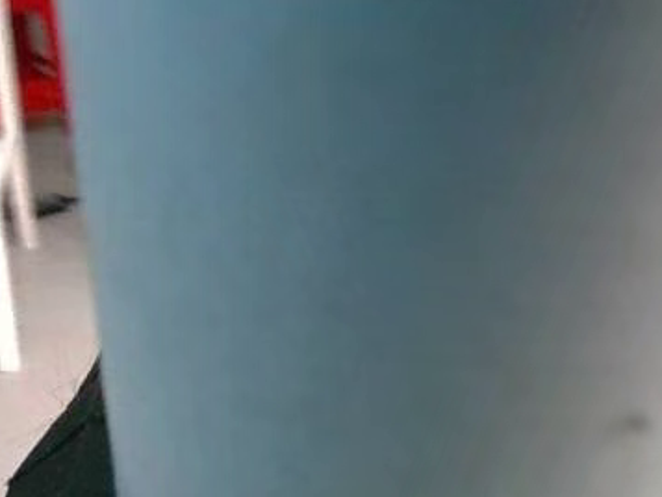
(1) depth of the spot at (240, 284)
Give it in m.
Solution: ~0.051 m
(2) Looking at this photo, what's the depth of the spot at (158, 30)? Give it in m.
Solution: ~0.048 m
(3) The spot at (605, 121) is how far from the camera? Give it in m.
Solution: ~0.047 m
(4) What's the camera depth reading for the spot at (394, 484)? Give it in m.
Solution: ~0.054 m
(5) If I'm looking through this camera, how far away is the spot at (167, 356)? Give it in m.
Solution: ~0.055 m
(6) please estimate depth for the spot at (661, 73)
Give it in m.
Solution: ~0.047 m
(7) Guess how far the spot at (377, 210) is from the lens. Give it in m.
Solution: ~0.048 m
